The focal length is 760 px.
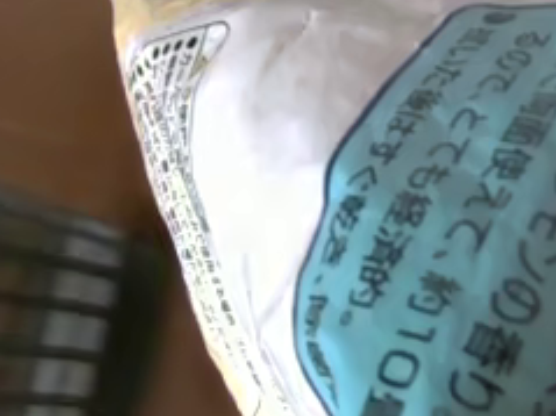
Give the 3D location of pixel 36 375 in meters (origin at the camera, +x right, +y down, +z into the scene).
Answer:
(-0.179, 0.126, 0.590)

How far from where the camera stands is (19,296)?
58.2 cm

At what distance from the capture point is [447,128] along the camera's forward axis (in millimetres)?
93

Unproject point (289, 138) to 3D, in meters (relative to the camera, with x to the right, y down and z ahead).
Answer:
(0.002, -0.010, 0.107)

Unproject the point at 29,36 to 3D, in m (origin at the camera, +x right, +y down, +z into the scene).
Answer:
(-0.298, -0.209, 0.964)

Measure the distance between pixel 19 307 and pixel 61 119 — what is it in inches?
17.68

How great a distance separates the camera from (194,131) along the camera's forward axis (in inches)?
4.89

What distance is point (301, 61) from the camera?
0.379 feet

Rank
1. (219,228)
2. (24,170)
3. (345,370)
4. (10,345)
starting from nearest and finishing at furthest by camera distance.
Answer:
1. (345,370)
2. (219,228)
3. (10,345)
4. (24,170)

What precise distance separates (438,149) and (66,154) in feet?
3.092

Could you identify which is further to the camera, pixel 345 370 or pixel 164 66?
pixel 164 66

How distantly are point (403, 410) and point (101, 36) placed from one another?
38.71 inches

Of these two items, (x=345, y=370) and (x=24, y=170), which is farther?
(x=24, y=170)

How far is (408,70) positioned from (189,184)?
4.0cm

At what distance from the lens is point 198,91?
0.127m

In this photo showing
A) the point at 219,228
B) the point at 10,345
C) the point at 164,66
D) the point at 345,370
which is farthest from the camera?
the point at 10,345

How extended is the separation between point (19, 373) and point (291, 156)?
0.534 meters

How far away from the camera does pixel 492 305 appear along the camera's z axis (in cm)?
7.5

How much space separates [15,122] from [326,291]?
3.076 feet

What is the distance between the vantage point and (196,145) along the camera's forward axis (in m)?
0.122

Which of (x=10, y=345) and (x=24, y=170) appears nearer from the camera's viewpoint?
(x=10, y=345)

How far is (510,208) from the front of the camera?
8.1 centimetres

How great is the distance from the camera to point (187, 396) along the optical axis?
0.532 m
